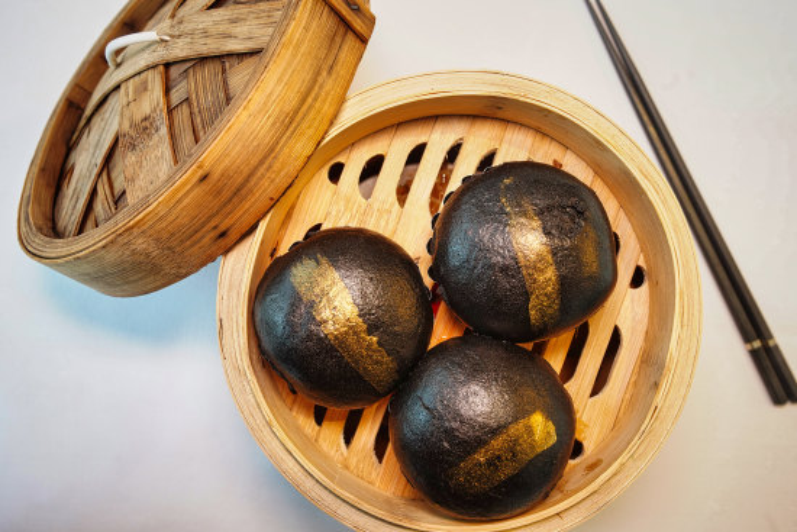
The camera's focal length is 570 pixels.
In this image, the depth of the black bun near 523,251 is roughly 8 inches.
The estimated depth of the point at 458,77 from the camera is 9 inches.
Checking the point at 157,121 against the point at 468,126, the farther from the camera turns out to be the point at 468,126.
